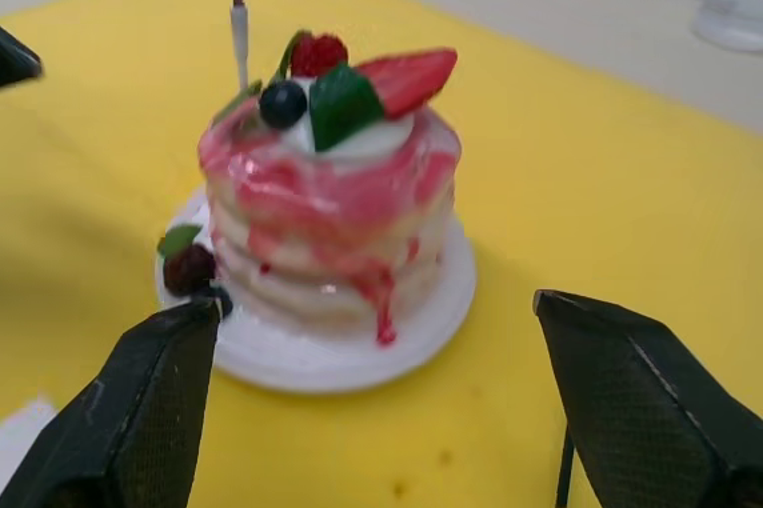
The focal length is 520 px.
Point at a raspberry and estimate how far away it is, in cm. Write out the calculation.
Position in the image: (316, 55)
Edges: (291, 56), (347, 56)
Size in pixels = 347 - 291 = 56 px
Real size ≈ 1.8 cm
Depth = focal length · real size / size in pixels = 520 · 1.8 / 56 = 16.7 cm
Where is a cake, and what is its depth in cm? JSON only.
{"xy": [328, 164], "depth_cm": 14.6}
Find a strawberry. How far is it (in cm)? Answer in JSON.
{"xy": [406, 79], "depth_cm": 15.1}
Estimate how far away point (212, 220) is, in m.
0.181
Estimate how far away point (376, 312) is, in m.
0.170
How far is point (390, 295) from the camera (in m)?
0.169
